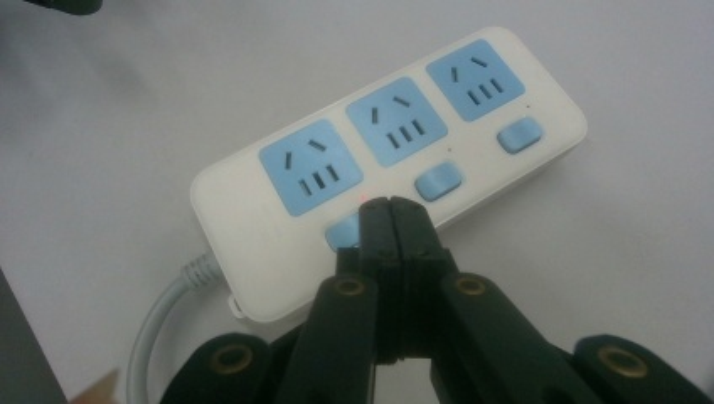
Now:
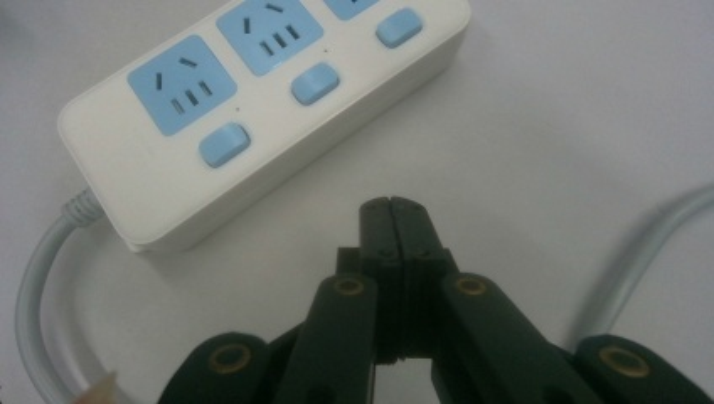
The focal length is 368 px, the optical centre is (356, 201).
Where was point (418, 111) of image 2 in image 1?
[517, 207]
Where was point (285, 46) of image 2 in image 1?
[410, 140]
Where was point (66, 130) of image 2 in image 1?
[198, 198]
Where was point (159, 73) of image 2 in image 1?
[288, 152]
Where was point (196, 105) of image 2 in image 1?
[323, 188]
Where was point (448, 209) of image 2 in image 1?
[543, 310]
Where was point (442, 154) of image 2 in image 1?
[539, 252]
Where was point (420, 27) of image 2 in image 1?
[539, 137]
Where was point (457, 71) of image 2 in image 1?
[556, 171]
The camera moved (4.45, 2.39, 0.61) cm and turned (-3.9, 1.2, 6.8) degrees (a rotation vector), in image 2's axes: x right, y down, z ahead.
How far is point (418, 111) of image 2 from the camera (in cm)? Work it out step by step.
Same point in image 1: (517, 207)
Lens distortion: small
Without the rotation = (517, 207) rotated by (3.9, -1.2, -6.8) degrees = (506, 163)
Shift in x = 506 - 418 = 88 px
Pixels from centre = 506 - 356 = 150 px
Depth = (focal length * move right - pixels from centre * move ahead) / shift = (368 * 4.45 - 150 * 0.61) / 88 = (1637.6 - 91.5) / 88 = 1546.1 / 88 = 17.6 cm
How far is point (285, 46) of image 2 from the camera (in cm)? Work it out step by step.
Same point in image 1: (410, 140)
Lens distortion: small
Without the rotation = (410, 140) rotated by (3.9, -1.2, -6.8) degrees = (394, 109)
Shift in x = 394 - 285 = 109 px
Pixels from centre = 394 - 356 = 38 px
Depth = (focal length * move right - pixels from centre * move ahead) / shift = (368 * 4.45 - 38 * 0.61) / 109 = (1637.6 - 23.18) / 109 = 1614.42 / 109 = 14.8 cm
